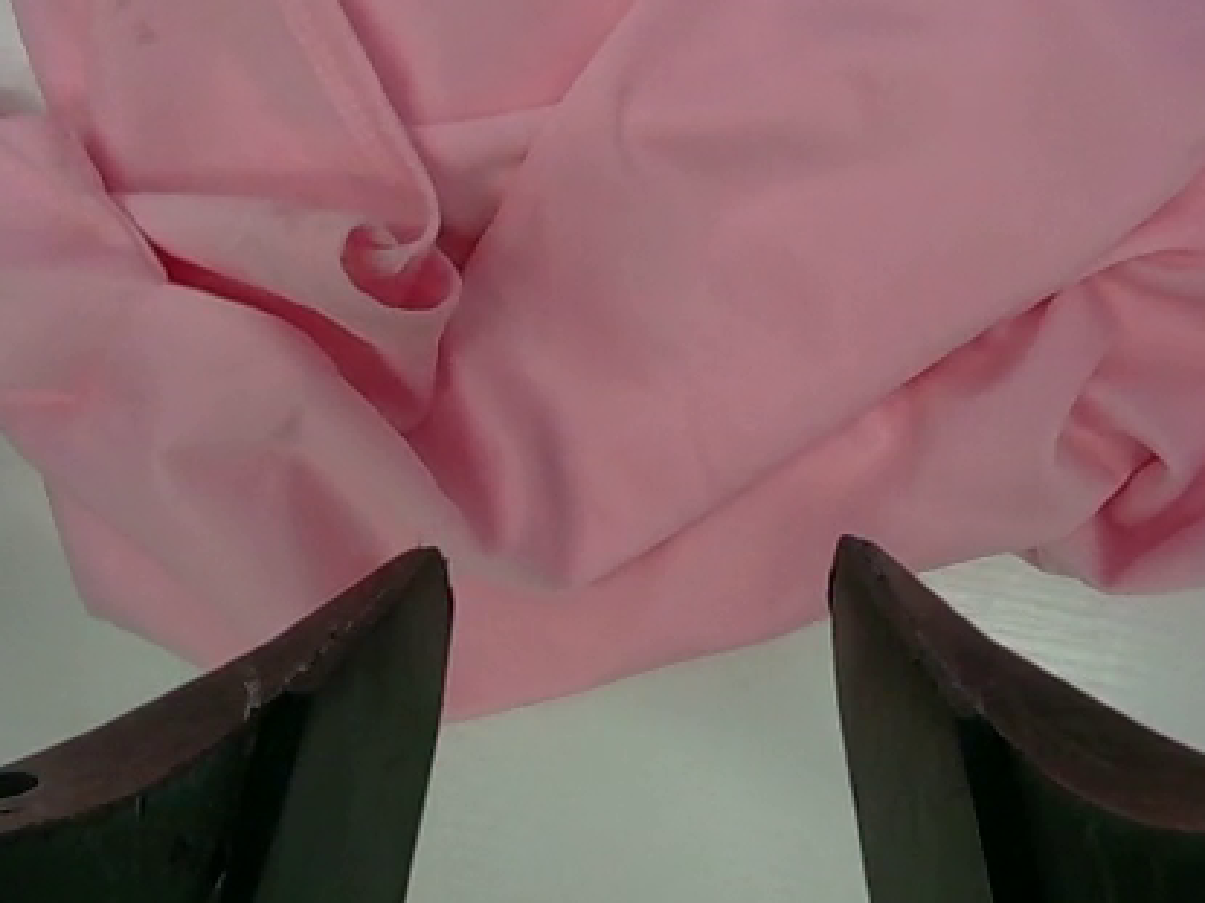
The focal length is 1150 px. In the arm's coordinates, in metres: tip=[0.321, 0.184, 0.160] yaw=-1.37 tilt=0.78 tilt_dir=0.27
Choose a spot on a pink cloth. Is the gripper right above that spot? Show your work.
Pink cloth: pixel (619, 158)
Where the gripper would land: (695, 451)
Gap right in the picture: about -0.014 m
Gap up in the picture: about 0.065 m
Picture right, in the arm's axes = (cos(yaw), sin(yaw)) = (cos(-1.37), sin(-1.37)) = (0.199, -0.980)
Picture up, in the arm's axes = (-sin(yaw), cos(yaw)) = (0.980, 0.199)
Move = gap right * picture right + gap up * picture up = -0.014 * (0.199, -0.980) + 0.065 * (0.980, 0.199) = (0.061, 0.027) m
Target = tip + move = (0.321, 0.184) + (0.061, 0.027) = (0.382, 0.211) m
Distance to move = sqrt(0.061^2 + 0.027^2) = 0.067 m
Lined up (within 0.02 m)? 0.067 >= 0.02, so no
